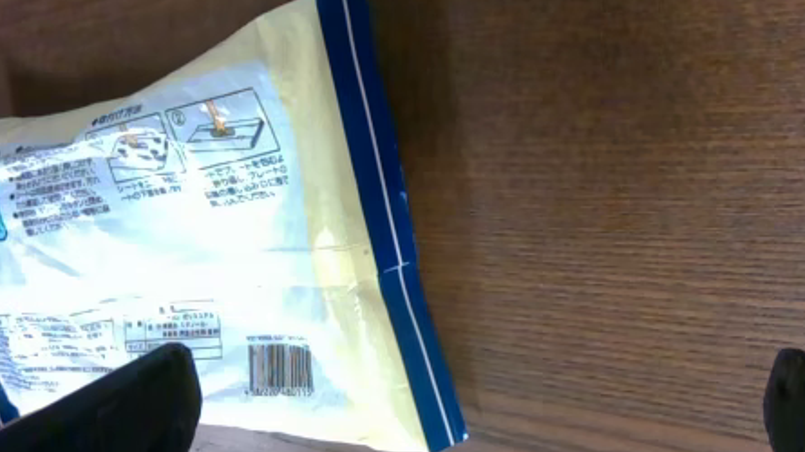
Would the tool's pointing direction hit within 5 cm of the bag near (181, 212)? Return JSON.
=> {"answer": false}
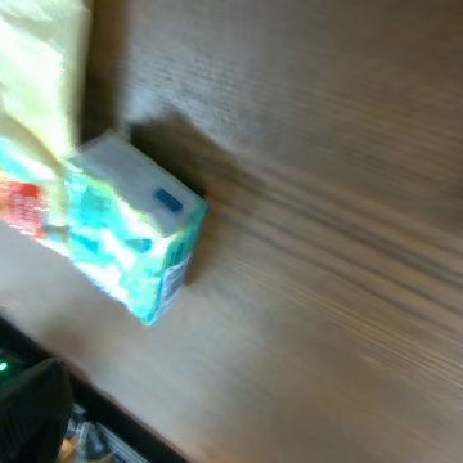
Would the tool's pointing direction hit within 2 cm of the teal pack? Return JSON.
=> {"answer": false}
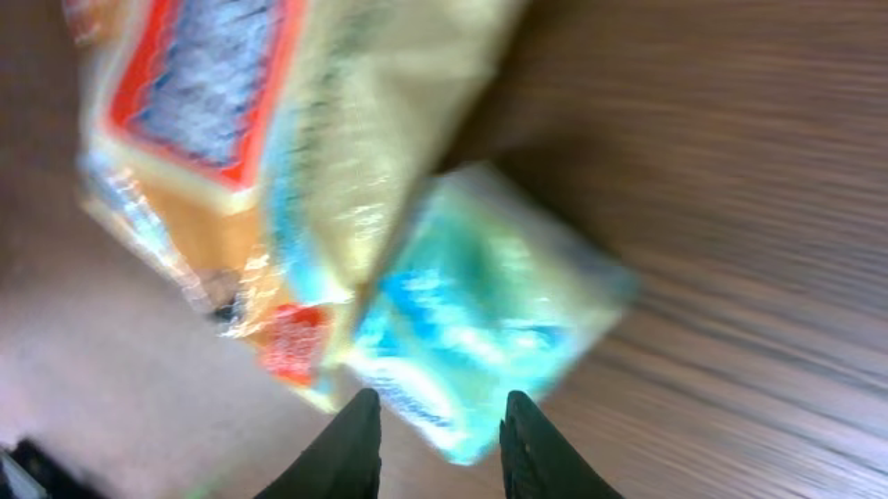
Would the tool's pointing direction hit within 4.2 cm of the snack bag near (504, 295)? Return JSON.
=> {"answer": true}
